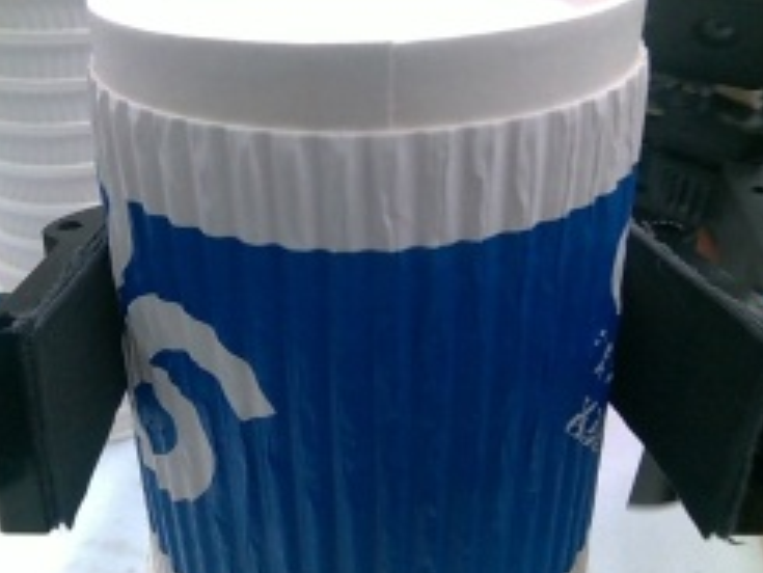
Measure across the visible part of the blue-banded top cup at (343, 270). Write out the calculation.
Actual size ≈ 5.7 cm
Opposite edges: (113, 270), (618, 270)
Apparent size = 618 − 113 = 505 px
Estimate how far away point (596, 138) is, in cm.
6.5
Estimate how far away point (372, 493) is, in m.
0.07
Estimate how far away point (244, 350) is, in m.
0.07
